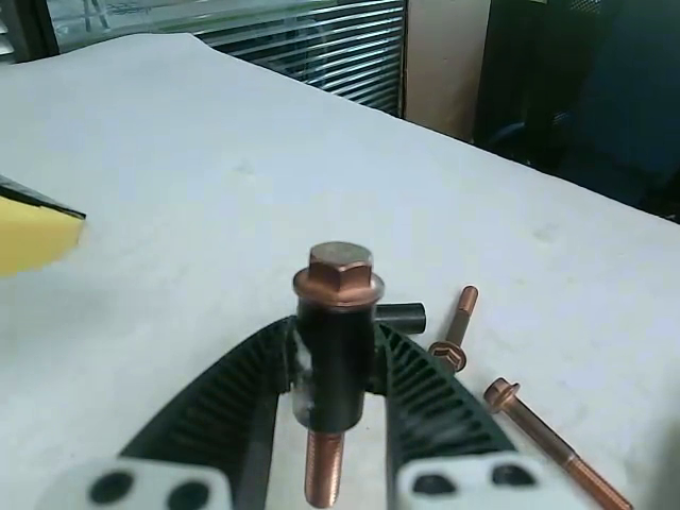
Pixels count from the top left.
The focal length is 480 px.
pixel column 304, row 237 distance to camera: 338mm
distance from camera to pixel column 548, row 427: 222mm
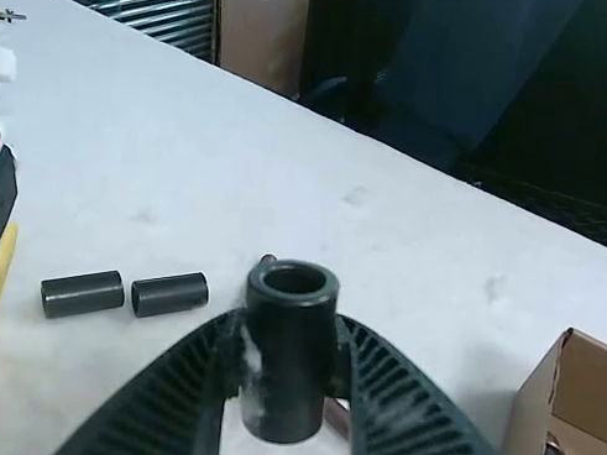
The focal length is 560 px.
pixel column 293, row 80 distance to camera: 1417mm
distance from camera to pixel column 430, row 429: 91mm
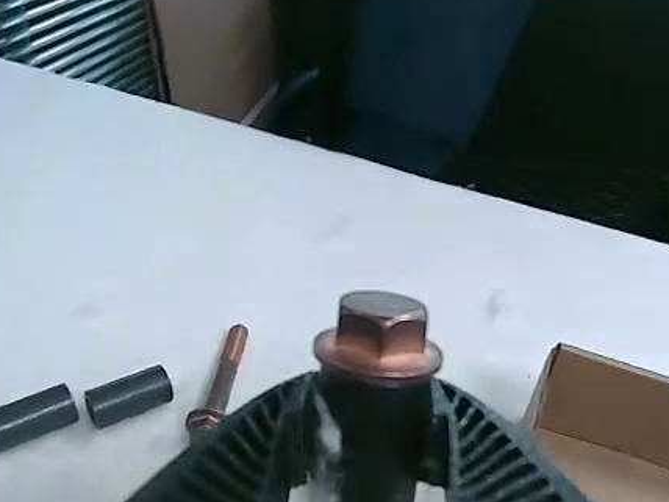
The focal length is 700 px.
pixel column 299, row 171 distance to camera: 493mm
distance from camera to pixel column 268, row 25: 1419mm
